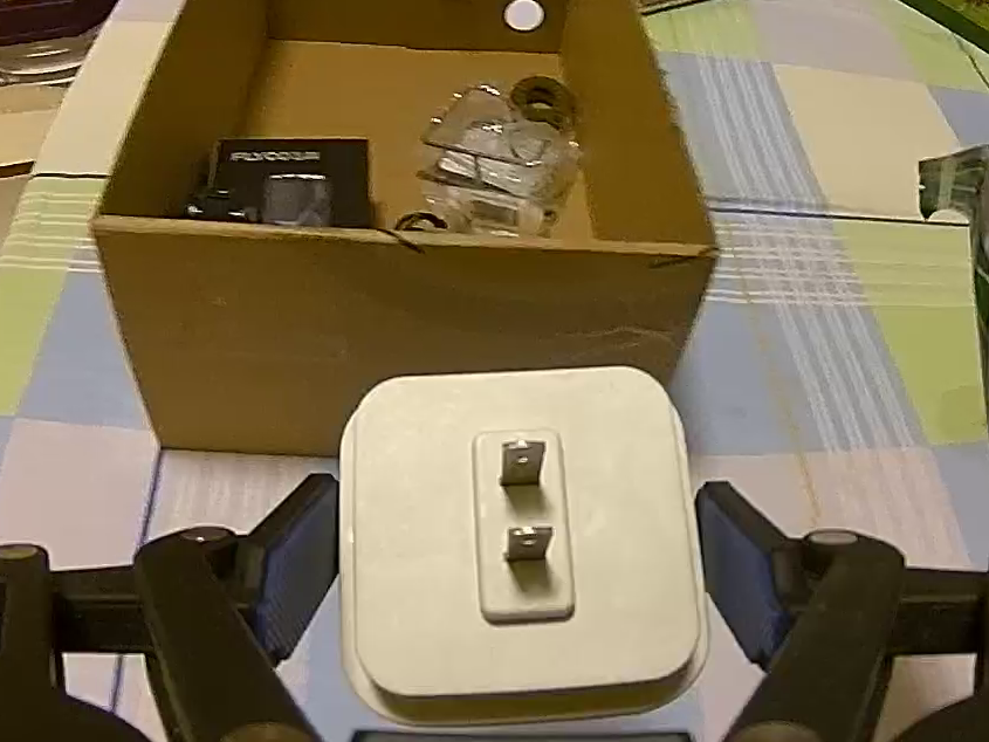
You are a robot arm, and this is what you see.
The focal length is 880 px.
1. Answer up or down. In the frame, which way is the cardboard box @ x=348, y=0 from the white plug-in charger @ x=517, y=517?
up
2. which way does the cardboard box @ x=348, y=0 need to move to get to the white plug-in charger @ x=517, y=517? left or right?
right
3. With the gripper camera view in mind, would the white plug-in charger @ x=517, y=517 be narrower than 100 mm? (yes/no)
yes
4. Which way does the white plug-in charger @ x=517, y=517 need to move relative to the camera to reach the cardboard box @ x=348, y=0, farther or closer?
farther
